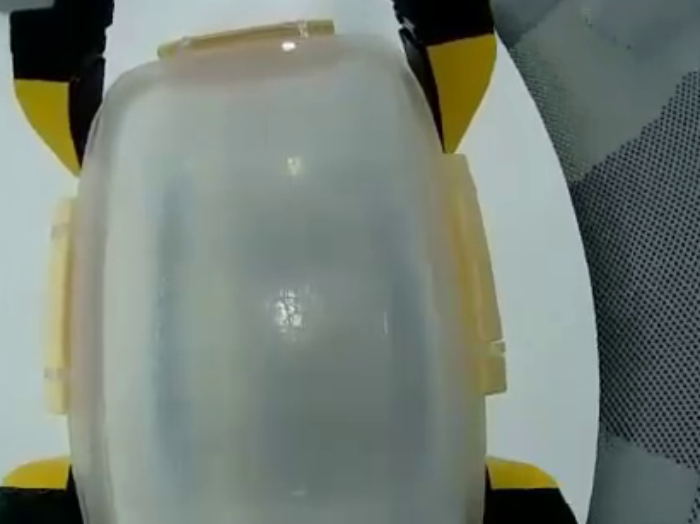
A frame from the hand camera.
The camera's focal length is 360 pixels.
From where the picture was taken, the spot at pixel <287, 12> is about 0.207 metres away.
The estimated distance from the spot at pixel <287, 12> to the spot at pixel <65, 352> is 0.243 metres.
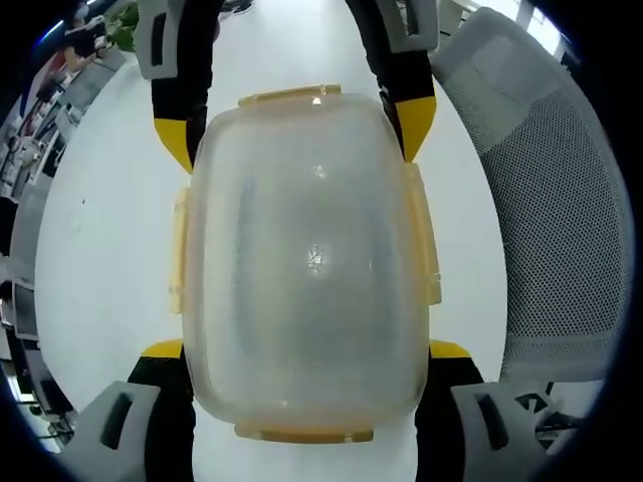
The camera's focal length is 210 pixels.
From where the picture was taken, the spot at pixel <479, 221> is about 0.151 metres away.
The estimated distance from the spot at pixel <443, 307> to the spot at pixel <479, 221> is 0.087 metres.
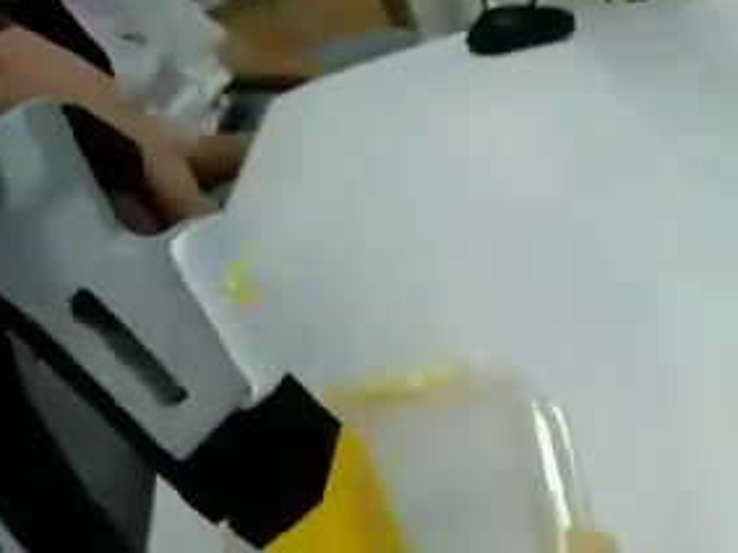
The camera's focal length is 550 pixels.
From where the picture was taken, the spot at pixel <486, 288> is about 0.282 metres away.
The estimated distance from the spot at pixel <222, 343> to the spot at pixel <661, 238> is 0.245 metres.
